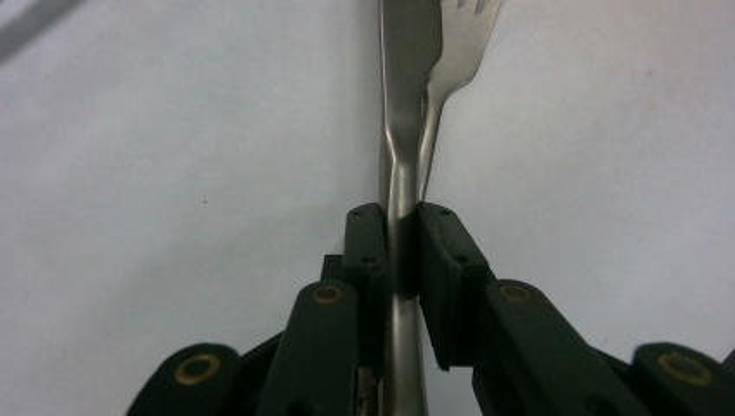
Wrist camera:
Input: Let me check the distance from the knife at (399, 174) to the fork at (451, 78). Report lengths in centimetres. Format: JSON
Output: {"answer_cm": 3.0}
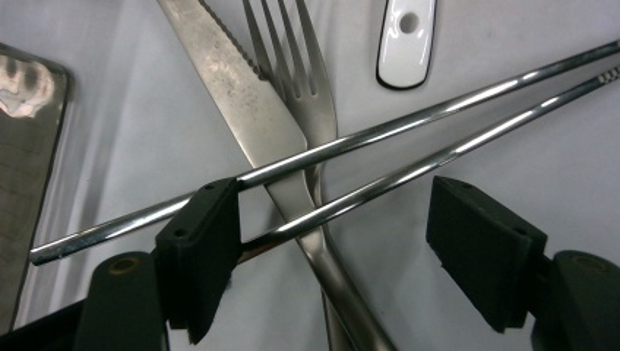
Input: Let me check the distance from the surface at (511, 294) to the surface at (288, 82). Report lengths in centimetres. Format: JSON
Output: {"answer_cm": 9.6}
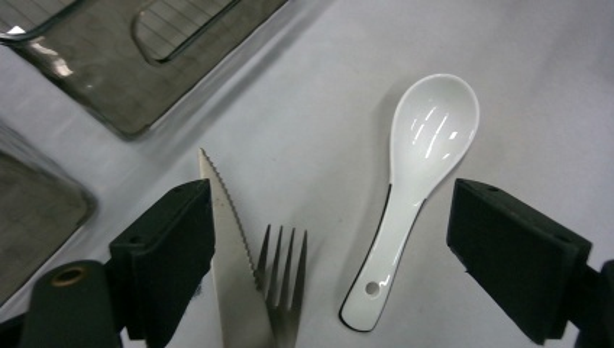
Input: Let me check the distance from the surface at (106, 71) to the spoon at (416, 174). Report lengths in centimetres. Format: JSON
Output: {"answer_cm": 14.9}
